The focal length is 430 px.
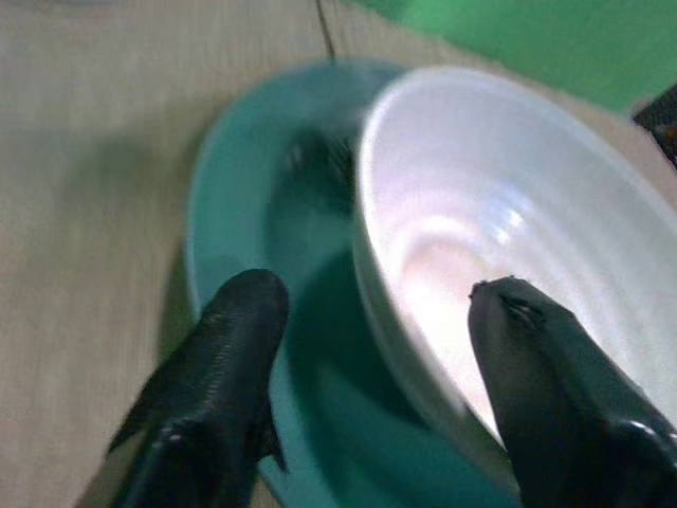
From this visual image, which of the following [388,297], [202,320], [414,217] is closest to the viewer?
[202,320]

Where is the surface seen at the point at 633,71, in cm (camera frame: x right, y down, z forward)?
(28.4, -17.9, 41.6)

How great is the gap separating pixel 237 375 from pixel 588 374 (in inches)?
2.12

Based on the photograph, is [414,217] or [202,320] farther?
[414,217]

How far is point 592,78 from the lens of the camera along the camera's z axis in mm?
413

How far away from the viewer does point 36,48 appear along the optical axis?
0.562ft

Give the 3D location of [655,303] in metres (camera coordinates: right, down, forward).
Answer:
(0.132, 0.020, 0.180)

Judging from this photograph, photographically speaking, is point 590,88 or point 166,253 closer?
point 166,253

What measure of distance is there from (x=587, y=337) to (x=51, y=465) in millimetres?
126

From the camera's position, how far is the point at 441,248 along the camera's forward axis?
180 millimetres

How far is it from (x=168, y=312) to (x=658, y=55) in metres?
0.489

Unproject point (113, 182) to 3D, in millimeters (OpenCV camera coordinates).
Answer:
(-82, -26, 155)

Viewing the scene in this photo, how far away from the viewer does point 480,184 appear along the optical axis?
0.184 metres

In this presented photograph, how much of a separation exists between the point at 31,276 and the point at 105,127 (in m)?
0.069

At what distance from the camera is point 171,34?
21.4 centimetres

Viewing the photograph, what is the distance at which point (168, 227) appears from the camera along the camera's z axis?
0.153 m

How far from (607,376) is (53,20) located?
230mm

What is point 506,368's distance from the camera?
0.083 m

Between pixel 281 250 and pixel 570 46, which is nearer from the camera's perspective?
pixel 281 250

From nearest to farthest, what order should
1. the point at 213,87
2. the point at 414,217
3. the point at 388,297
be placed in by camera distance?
the point at 388,297
the point at 414,217
the point at 213,87

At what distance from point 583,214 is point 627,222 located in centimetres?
1.8

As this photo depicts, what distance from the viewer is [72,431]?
4.44 inches

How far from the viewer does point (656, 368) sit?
0.171 meters
